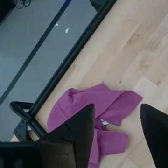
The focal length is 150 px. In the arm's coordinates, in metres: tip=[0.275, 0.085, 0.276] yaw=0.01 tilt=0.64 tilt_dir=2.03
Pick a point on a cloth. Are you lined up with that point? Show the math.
Cloth: at (103, 109)
Where the gripper would land if it went straight down: (145, 116)
Error right in the image ~ -0.102 m
Error up in the image ~ 0.018 m
Image right, in the arm's axes = (cos(yaw), sin(yaw)) = (cos(0.01), sin(0.01)) = (1.000, 0.010)
Image up, in the arm's axes = (-sin(yaw), cos(yaw)) = (-0.010, 1.000)
Move = error right * image right + error up * image up = -0.102 * (1.000, 0.010) + 0.018 * (-0.010, 1.000) = (-0.102, 0.017) m
New position = tip + move = (0.275, 0.085) + (-0.102, 0.017) = (0.173, 0.102) m
Length of the move = sqrt((-0.102)**2 + 0.017**2) = 0.103 m
Lined up (within 0.02 m)? 0.103 >= 0.02, so no
